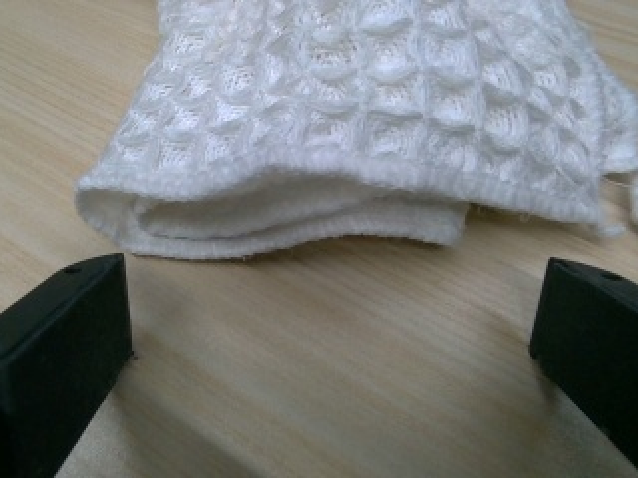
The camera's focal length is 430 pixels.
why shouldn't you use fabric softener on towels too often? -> It leaves a coating on the fibres that makes them absorb less water.
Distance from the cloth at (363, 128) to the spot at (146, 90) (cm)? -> about 5.7 cm
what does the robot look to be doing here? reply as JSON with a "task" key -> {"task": "reaching for the folded white cloth, maybe to pick it up or fold it"}
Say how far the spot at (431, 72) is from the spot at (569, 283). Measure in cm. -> about 4.5 cm
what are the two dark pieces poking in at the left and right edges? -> the gripper's fingers
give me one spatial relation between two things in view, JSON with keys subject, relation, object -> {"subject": "white cloth", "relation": "on", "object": "wood-grain surface"}
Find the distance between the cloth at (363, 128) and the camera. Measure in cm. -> about 8.1 cm
